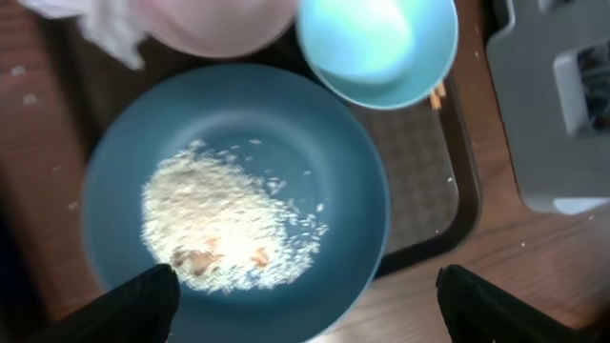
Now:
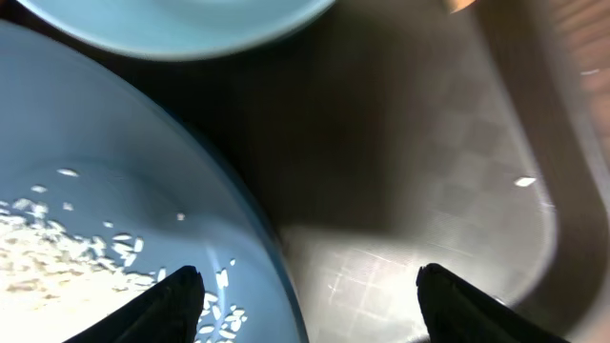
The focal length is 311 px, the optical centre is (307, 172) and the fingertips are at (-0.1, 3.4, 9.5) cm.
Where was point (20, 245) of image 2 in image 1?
[217, 174]
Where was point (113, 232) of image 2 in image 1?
[269, 175]
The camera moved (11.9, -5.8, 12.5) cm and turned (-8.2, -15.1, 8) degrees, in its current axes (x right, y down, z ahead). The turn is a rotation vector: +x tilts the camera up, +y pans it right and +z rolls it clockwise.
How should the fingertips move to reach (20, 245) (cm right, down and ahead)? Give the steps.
In image 1: (217, 174)
Lens distortion: small
Corrected for the turn = (217, 174) rotated by (8.2, 15.1, -8) degrees = (299, 136)
Parallax in x = 299 − 20 = 279 px
Pixels from centre = 299 − 307 = -8 px
Depth = (focal length × move right − pixels from centre × move ahead) / parallax = (311 × 11.9 − (-8) × 12.5) / 279 = (3700.9 − (-100)) / 279 = 3800.9 / 279 = 13.6 cm
Right of the camera = (x − centre x) × depth / focal length = (20 − 307) × 13.6 / 311 = -12.6 cm
Down from the camera = (y − centre y) × depth / focal length = (245 − 172) × 13.6 / 311 = 3.2 cm
Offset = (right, down, depth) − fingertips = (-12.6, 3.2, 13.6) − (-0.1, 3.4, 9.5) = (-12.5, -0.2, 4.1) cm
Between the fingers? no
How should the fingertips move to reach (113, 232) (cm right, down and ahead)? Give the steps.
In image 1: (269, 175)
Lens distortion: small
Corrected for the turn = (269, 175) rotated by (8.2, 15.1, -8) degrees = (349, 130)
Parallax in x = 349 − 113 = 236 px
Pixels from centre = 349 − 307 = 42 px
Depth = (focal length × move right − pixels from centre × move ahead) / parallax = (311 × 11.9 − 42 × 12.5) / 236 = (3700.9 − 525) / 236 = 3175.9 / 236 = 13.5 cm
Right of the camera = (x − centre x) × depth / focal length = (113 − 307) × 13.5 / 311 = -8.4 cm
Down from the camera = (y − centre y) × depth / focal length = (232 − 172) × 13.5 / 311 = 2.6 cm
Offset = (right, down, depth) − fingertips = (-8.4, 2.6, 13.5) − (-0.1, 3.4, 9.5) = (-8.3, -0.8, 4.0) cm
Between the fingers? no
